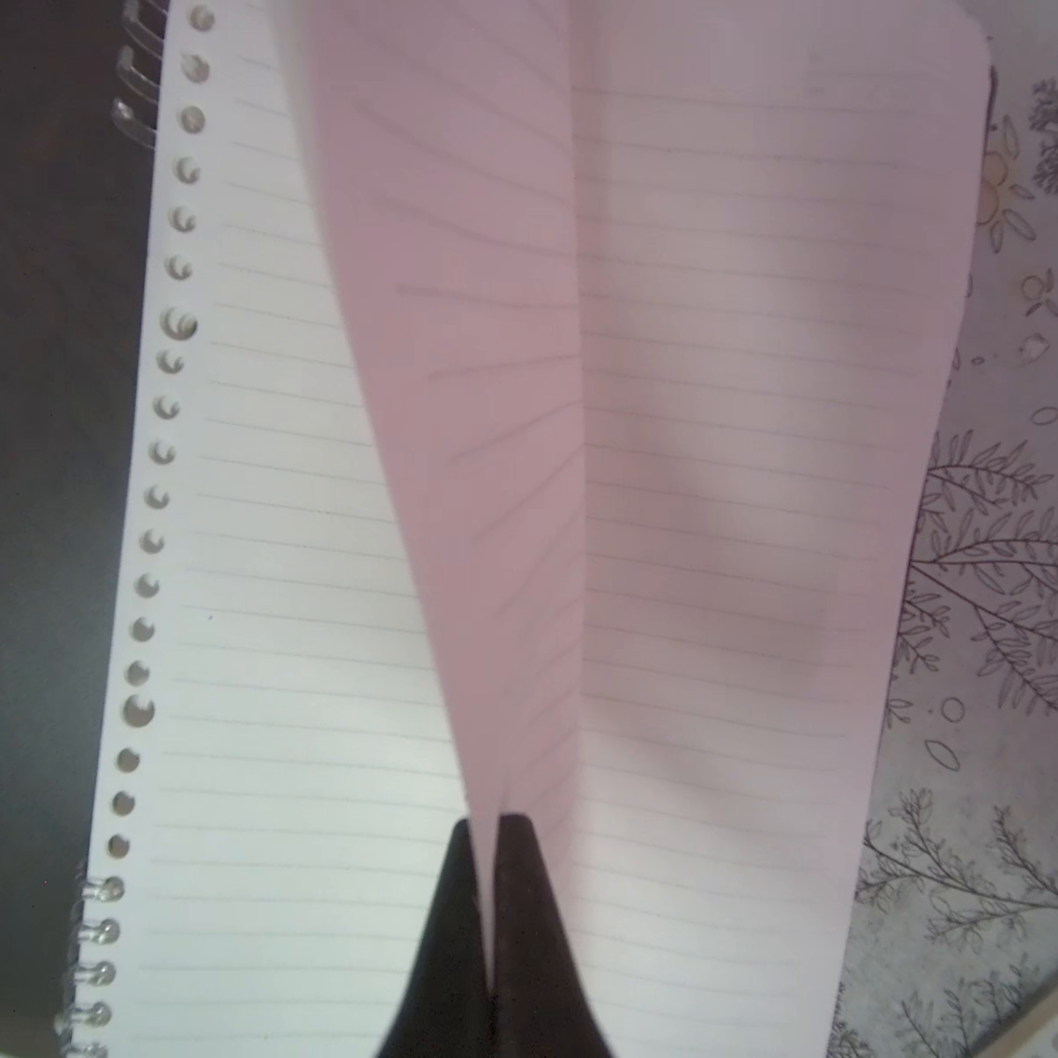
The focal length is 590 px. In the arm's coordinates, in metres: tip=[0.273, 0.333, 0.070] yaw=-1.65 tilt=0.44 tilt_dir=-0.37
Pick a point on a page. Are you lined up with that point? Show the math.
Page: at (778, 130)
Going straight down, the gripper lands at: (470, 743)
Gap right in the picture: about 0.064 m
Gap up in the picture: about 0.127 m
Picture right, in the arm's axes = (cos(yaw), sin(yaw)) = (cos(-1.65), sin(-1.65)) = (-0.079, -0.997)
Picture up, in the arm's axes = (-sin(yaw), cos(yaw)) = (0.997, -0.079)
Move = gap right * picture right + gap up * picture up = 0.064 * (-0.079, -0.997) + 0.127 * (0.997, -0.079) = (0.122, -0.074) m
Goal = tip + move = (0.273, 0.333) + (0.122, -0.074) = (0.395, 0.259) m
Length of the move = sqrt(0.122^2 + (-0.074)^2) = 0.143 m
Lined up (within 0.02 m)? 0.143 >= 0.02, so no
